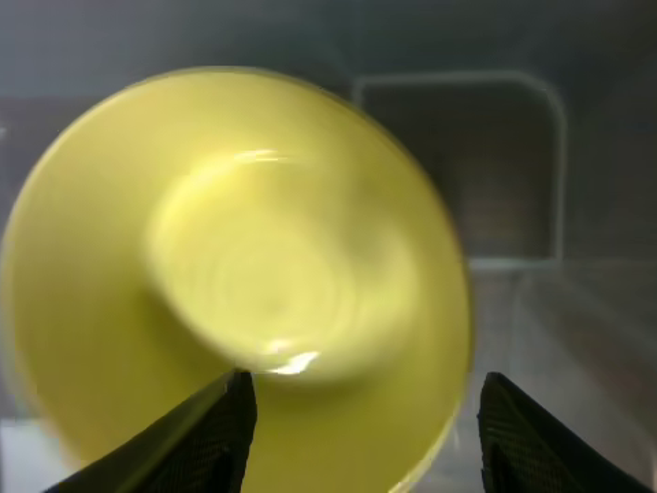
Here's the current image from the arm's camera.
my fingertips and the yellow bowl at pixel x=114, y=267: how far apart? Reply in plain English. Straight-line range from the fingertips to the yellow bowl at pixel x=114, y=267: 9.2 centimetres.
